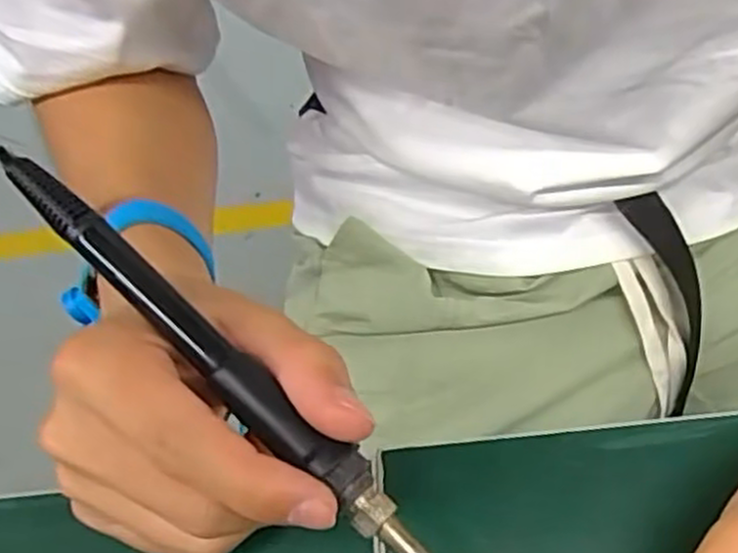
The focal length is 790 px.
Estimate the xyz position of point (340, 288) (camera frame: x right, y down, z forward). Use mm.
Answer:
(-15, 9, 506)

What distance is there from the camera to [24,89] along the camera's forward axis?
42.5 cm

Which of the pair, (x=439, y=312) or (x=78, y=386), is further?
(x=439, y=312)

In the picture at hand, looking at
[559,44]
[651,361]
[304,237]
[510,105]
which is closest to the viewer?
[559,44]

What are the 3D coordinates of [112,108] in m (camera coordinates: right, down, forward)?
(-0.120, -0.078, 0.412)

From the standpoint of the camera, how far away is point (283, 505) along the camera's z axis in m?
0.216

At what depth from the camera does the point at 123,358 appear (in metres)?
0.232

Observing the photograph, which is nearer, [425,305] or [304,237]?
[425,305]

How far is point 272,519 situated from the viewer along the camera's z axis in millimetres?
217

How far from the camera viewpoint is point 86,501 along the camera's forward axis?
0.828ft

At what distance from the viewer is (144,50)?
16.50 inches

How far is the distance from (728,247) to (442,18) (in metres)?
0.259

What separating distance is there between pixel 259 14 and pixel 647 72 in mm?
188

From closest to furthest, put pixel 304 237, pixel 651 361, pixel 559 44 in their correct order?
pixel 559 44
pixel 651 361
pixel 304 237

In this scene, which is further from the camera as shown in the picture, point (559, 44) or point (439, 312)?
point (439, 312)

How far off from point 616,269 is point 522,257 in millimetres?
59

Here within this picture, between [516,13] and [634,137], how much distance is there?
0.354ft

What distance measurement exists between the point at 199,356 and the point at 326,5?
0.207 m

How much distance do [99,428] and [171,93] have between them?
25.6 cm

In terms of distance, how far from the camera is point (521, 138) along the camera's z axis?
453 mm

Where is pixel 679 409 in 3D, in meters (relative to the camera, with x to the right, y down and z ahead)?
(0.208, 0.089, 0.497)

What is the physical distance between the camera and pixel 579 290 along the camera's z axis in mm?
476

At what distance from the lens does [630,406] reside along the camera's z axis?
0.478 m
